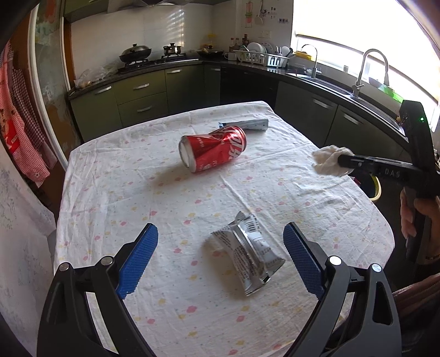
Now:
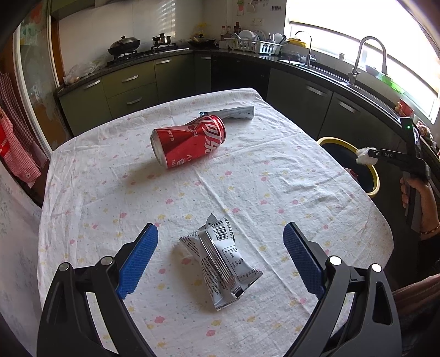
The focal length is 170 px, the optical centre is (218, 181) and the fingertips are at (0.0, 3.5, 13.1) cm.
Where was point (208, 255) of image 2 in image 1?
[241, 244]
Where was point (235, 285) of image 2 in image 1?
[263, 271]
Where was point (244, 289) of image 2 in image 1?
[270, 276]
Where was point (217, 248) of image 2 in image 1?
[248, 238]
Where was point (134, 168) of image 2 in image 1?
[161, 171]
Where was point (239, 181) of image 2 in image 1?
[259, 185]
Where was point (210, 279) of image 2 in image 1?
[242, 266]
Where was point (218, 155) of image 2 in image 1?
[239, 162]
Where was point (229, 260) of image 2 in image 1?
[259, 248]
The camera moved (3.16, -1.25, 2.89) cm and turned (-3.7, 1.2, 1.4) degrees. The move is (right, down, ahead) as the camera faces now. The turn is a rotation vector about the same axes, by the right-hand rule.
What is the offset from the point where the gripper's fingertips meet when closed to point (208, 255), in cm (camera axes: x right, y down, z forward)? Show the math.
Match in image 1: (241, 244)
Lens distortion: too large to triangulate
Depth ≈ 14.7 cm
Right of the camera ≈ -0.9 cm
Down from the camera ≈ 6.9 cm
From the fingertips = (right, down, depth) - fingertips = (-0.9, 6.9, 14.7) - (0.0, 3.5, 13.1) = (-0.9, 3.4, 1.6) cm
Between the fingers? no
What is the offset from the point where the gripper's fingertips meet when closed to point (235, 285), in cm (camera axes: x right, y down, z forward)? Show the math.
Match in image 1: (263, 271)
Lens distortion: too large to triangulate
Depth ≈ 13.7 cm
Right of the camera ≈ 1.6 cm
Down from the camera ≈ 9.8 cm
From the fingertips = (right, down, depth) - fingertips = (1.6, 9.8, 13.7) - (0.0, 3.5, 13.1) = (1.6, 6.3, 0.6) cm
Between the fingers? no
